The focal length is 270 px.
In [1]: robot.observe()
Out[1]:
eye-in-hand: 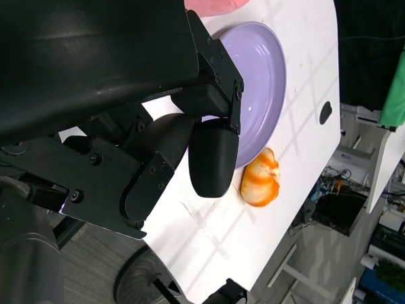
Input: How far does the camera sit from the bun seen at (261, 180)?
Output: 46.6 centimeters.
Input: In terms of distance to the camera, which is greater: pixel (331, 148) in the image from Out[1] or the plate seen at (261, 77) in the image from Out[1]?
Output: Pixel (331, 148) in the image from Out[1].
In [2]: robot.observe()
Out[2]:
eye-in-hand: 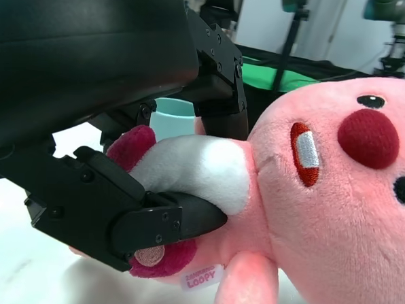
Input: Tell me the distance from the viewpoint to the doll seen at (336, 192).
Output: 9.1 centimeters.
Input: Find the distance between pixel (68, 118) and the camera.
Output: 6.3 centimeters.
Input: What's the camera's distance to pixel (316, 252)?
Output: 9.4 centimeters.
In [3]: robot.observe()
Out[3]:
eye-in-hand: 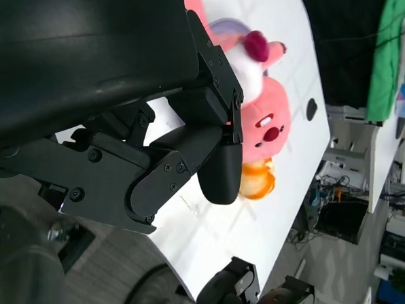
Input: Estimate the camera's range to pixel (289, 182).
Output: 69.5 centimeters.
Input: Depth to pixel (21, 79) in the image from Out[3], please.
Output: 5.4 centimeters.
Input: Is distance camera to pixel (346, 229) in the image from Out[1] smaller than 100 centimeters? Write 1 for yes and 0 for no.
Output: 0
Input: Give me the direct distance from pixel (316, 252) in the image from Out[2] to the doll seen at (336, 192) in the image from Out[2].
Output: 2.2 centimeters.
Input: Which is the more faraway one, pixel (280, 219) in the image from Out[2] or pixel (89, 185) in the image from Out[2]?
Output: Pixel (280, 219) in the image from Out[2].
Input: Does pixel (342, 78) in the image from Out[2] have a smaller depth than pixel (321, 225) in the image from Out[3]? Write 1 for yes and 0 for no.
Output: 1
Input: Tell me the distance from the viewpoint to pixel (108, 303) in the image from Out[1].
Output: 140.8 centimeters.
